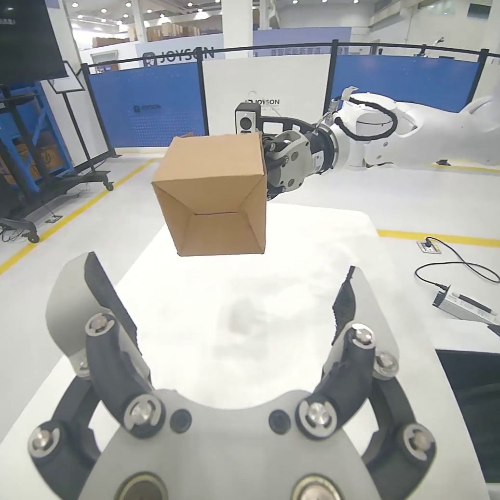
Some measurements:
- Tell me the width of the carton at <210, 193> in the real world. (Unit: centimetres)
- 8.2 cm
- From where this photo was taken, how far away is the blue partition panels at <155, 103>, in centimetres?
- 281.7 cm
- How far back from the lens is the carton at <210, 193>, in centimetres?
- 17.4 cm
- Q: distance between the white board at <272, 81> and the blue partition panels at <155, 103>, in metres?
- 1.441 m
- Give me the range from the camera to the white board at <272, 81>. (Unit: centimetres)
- 245.4 cm
